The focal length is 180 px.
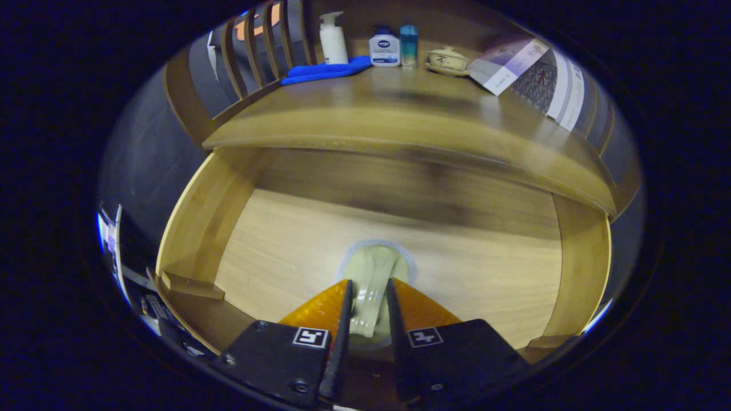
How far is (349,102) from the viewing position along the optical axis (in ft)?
0.482

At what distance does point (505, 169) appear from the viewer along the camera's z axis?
0.313ft

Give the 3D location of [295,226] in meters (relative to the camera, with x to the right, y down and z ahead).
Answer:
(-0.090, 0.026, 0.207)

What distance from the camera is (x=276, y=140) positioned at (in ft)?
0.405

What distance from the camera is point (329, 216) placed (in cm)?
21.4

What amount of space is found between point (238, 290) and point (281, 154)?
0.258 m

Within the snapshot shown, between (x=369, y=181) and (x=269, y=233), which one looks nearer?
(x=269, y=233)

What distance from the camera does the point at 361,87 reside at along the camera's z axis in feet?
0.576

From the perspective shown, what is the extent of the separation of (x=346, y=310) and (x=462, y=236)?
160mm

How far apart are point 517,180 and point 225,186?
0.305 meters

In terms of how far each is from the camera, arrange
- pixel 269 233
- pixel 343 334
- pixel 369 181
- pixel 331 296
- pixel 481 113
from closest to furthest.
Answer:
pixel 343 334 → pixel 331 296 → pixel 481 113 → pixel 269 233 → pixel 369 181

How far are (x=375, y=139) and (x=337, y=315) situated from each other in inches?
4.86

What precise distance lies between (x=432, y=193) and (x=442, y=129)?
126 millimetres

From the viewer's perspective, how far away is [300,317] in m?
0.079

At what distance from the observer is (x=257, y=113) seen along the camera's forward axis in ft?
0.536

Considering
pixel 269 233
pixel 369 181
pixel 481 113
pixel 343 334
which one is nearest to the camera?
pixel 343 334

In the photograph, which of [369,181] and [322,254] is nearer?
[322,254]

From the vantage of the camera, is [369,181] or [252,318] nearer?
[252,318]

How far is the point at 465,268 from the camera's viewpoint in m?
0.171

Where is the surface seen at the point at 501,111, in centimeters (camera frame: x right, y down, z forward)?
(15.5, -13.1, 14.3)

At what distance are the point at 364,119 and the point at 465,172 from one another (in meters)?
0.191

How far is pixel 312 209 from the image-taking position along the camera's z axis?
22.0cm

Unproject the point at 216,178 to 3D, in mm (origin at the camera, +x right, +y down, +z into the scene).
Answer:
(-191, -42, 163)
